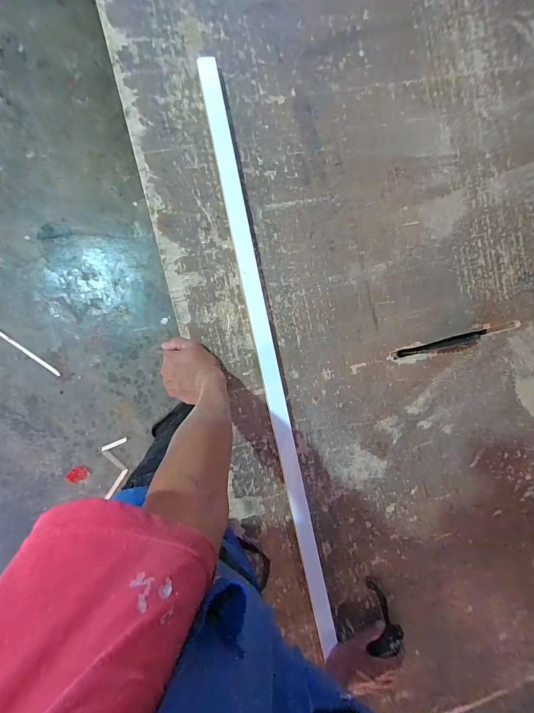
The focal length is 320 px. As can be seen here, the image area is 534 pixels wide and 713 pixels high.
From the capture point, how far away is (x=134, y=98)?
0.511 m

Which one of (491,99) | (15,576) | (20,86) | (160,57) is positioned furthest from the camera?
(20,86)

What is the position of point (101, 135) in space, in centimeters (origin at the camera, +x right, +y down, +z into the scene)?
(-63.2, -84.1, 120.7)

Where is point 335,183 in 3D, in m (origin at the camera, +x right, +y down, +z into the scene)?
(0.127, -0.318, 0.584)

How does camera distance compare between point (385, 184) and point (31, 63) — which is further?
point (31, 63)

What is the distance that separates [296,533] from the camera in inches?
23.01

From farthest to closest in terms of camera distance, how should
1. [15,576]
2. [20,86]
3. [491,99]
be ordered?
[20,86]
[491,99]
[15,576]

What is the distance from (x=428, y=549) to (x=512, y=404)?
0.346 m

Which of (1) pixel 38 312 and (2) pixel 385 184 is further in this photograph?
(1) pixel 38 312

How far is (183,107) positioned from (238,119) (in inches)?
3.66

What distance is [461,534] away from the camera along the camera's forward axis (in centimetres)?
64.9

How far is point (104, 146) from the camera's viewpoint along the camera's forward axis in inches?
47.79

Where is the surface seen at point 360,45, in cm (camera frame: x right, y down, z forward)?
(16.9, -56.2, 57.3)

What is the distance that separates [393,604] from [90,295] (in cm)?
133.0

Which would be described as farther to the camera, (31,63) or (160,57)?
(31,63)

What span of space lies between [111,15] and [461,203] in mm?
684

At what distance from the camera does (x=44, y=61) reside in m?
1.161

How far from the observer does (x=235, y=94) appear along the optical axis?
0.541 m

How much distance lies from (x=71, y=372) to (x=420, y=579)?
1.287 m

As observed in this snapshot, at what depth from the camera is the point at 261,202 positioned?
1.831 feet

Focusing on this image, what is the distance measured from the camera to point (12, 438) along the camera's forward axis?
1.215m

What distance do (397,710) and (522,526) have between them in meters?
0.448

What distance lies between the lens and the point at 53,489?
4.047 feet
